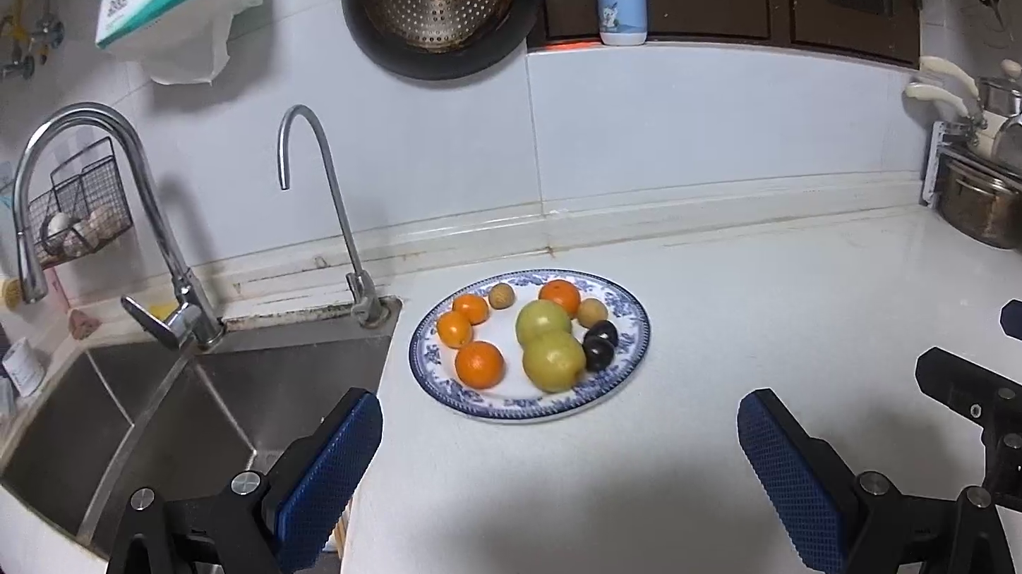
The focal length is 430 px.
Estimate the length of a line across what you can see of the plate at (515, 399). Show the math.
Actual size ≈ 21.5 cm
Opposite edges: (410, 359), (649, 330)
Size in pixels = sqrt((649 - 410)^2 + (359 - 330)^2) = 241 px
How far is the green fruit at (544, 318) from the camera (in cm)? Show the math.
Actual size ≈ 4.5 cm
Opposite edges: (515, 327), (566, 313)
Size in pixels = sqrt((566 - 515)^2 + (327 - 313)^2) = 53 px
Depth = focal length * actual size / size in pixels = 430 * 4.5 / 53 = 36.5 cm
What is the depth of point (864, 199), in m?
0.59
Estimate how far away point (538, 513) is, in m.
0.24
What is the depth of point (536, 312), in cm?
36.4
